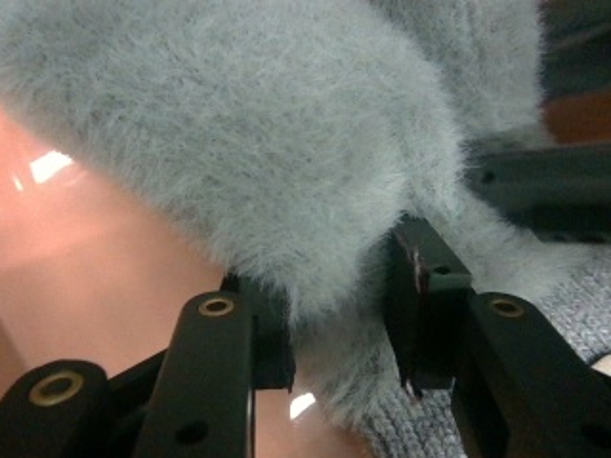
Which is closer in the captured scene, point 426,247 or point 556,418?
point 556,418

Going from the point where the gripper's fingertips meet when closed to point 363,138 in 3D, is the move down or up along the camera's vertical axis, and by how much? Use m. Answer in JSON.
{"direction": "up", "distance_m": 0.027}

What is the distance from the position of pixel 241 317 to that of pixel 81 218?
0.10 meters

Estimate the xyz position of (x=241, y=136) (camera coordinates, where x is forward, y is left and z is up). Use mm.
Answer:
(80, 12, 18)

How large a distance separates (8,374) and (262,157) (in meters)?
0.11

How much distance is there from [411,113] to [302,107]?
2.7 cm

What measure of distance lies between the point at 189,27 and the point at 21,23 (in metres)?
0.03

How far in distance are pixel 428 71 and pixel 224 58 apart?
0.156ft

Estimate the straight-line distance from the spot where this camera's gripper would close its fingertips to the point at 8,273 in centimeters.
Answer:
10.7

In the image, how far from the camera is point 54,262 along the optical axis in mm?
136

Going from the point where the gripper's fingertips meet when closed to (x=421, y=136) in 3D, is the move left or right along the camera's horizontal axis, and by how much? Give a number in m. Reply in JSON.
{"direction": "right", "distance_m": 0.019}

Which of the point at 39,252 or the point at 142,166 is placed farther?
the point at 39,252

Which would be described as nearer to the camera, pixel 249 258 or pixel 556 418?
pixel 556 418

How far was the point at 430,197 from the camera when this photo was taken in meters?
0.10

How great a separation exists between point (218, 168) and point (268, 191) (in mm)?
11

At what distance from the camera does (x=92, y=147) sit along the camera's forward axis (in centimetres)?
7.7

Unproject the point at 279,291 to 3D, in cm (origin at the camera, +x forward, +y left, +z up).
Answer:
(8.3, 0.5, -1.2)

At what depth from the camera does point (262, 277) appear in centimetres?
8.3

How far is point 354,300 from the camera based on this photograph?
9.2cm

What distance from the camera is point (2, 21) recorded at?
7.1cm

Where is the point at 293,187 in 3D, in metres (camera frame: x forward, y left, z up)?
(0.084, 0.003, 0.008)

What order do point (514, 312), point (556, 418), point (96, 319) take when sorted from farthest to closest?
point (96, 319), point (514, 312), point (556, 418)

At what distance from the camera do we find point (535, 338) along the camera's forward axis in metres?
0.06

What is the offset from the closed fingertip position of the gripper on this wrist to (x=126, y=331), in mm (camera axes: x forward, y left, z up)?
(21, 66, -26)

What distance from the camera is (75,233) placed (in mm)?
139

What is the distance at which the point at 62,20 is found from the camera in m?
0.07

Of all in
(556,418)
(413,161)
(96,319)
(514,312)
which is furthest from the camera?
(96,319)
